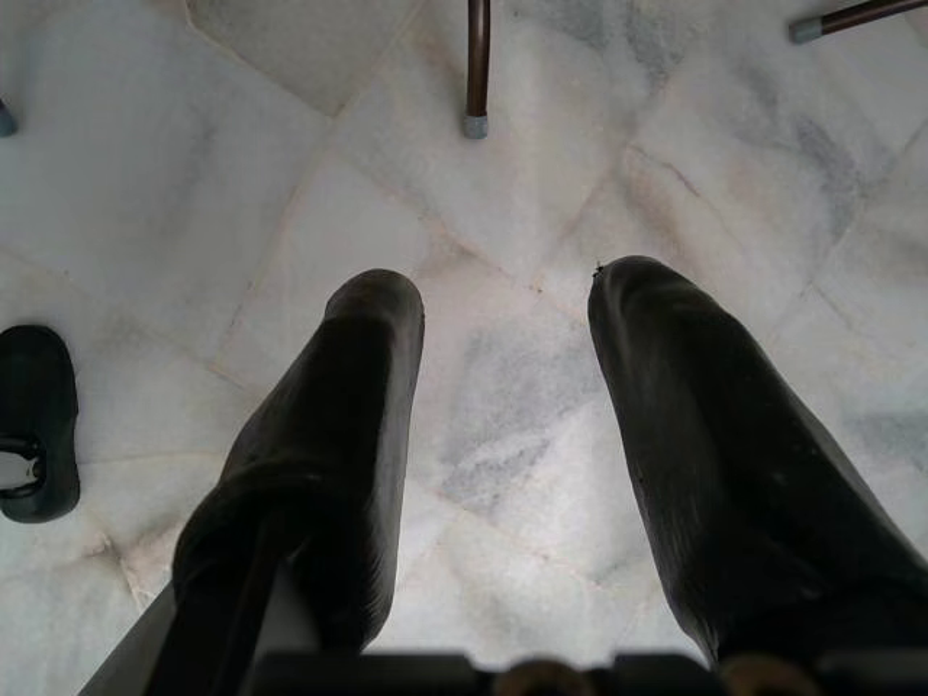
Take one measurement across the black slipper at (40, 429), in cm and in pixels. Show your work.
True size ≈ 20.2 cm
Edges: (40, 325), (40, 522)
Size in pixels = 522 - 325 = 197 px
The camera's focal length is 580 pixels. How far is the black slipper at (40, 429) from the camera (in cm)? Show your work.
Distance from the camera = focal length · true size / size in pixels = 580 · 20.2 / 197 = 59.5 cm
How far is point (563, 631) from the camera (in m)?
0.683
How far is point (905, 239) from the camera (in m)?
0.730
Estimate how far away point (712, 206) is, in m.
0.693
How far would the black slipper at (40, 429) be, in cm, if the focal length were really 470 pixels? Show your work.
Distance from the camera = focal length · true size / size in pixels = 470 · 20.2 / 197 = 48.2 cm
